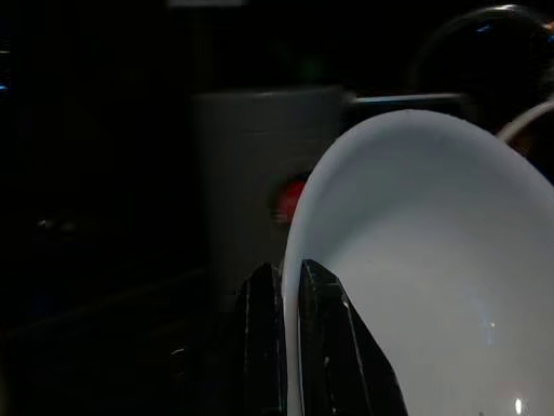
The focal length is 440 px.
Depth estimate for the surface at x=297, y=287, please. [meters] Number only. 0.095
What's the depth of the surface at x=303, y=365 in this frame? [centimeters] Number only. 8.0
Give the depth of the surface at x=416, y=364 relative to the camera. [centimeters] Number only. 14.3
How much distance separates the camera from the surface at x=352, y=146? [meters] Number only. 0.119
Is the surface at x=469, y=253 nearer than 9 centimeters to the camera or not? No
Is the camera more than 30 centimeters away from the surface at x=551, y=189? No
